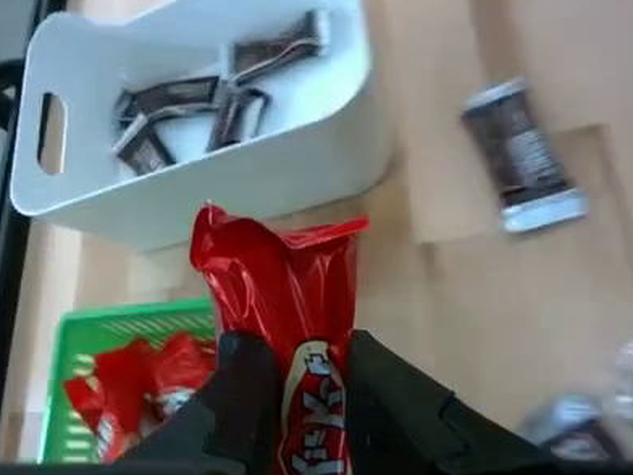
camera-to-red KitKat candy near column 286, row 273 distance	98 mm
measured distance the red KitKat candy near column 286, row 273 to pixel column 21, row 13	2546 mm
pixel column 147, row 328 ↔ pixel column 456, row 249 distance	152 mm
